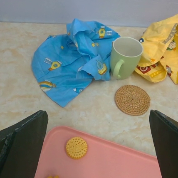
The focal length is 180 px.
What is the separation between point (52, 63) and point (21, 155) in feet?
1.423

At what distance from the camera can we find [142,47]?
47.2 cm

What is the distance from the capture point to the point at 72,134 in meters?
0.417

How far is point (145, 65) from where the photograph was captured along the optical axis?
1.734 feet

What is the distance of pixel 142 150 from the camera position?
0.408 m

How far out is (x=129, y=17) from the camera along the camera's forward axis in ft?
2.289

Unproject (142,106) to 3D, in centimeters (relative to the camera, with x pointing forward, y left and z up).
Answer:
(47.7, -14.5, -4.8)

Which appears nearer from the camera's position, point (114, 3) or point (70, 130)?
point (70, 130)

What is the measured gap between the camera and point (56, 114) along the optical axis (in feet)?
1.483

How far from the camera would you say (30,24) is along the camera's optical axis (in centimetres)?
66.4

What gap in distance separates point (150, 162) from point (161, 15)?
570 mm

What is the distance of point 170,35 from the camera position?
0.535 meters

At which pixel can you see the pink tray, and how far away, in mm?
(118, 166), 380 mm

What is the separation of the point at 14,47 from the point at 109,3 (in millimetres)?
369

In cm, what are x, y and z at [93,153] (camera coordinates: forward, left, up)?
(39.3, -1.1, -14.2)

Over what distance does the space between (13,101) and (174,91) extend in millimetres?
449

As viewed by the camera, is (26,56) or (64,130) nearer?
(64,130)

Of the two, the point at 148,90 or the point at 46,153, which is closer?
the point at 46,153
